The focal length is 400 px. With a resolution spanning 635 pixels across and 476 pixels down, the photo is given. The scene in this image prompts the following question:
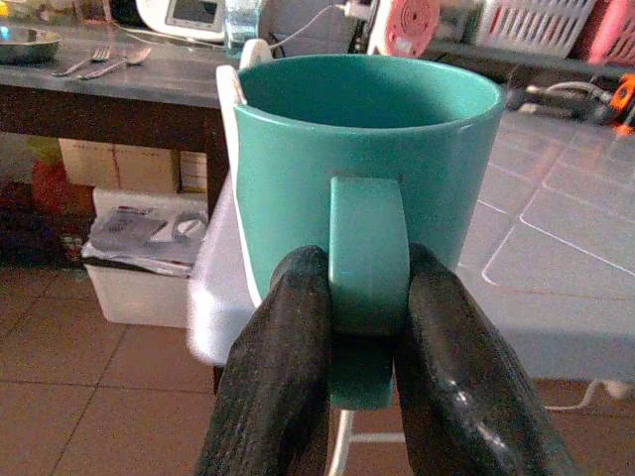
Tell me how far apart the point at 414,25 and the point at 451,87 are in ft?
2.391

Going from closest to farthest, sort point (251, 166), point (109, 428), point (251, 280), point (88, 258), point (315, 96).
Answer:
1. point (251, 166)
2. point (251, 280)
3. point (315, 96)
4. point (109, 428)
5. point (88, 258)

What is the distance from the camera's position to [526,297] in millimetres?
238

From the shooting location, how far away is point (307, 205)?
10.0 centimetres

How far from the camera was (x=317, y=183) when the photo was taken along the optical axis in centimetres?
9.5

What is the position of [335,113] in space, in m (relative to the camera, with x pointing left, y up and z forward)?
(-0.009, 0.050, 0.171)

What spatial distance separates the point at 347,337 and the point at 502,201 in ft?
1.077

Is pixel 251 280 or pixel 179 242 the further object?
pixel 179 242

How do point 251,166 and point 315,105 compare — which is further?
point 315,105

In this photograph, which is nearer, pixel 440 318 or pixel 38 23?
pixel 440 318

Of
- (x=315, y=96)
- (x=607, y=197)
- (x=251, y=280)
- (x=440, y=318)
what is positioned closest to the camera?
(x=440, y=318)

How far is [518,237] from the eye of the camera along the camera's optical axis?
302 millimetres

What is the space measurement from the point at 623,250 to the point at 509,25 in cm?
69.4

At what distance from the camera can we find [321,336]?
63 mm

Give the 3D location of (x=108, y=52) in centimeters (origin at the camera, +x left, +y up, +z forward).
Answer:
(36.0, 31.2, 69.6)

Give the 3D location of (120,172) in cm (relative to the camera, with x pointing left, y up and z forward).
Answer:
(54.5, 16.6, 111.6)

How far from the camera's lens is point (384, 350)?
0.078 m

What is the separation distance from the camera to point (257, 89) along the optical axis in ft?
0.481

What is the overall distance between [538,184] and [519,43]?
0.592 metres

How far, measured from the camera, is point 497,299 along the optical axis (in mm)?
231

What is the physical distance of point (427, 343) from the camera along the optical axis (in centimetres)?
6.2

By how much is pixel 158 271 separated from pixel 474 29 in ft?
2.954

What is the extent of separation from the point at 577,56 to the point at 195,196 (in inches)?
39.98
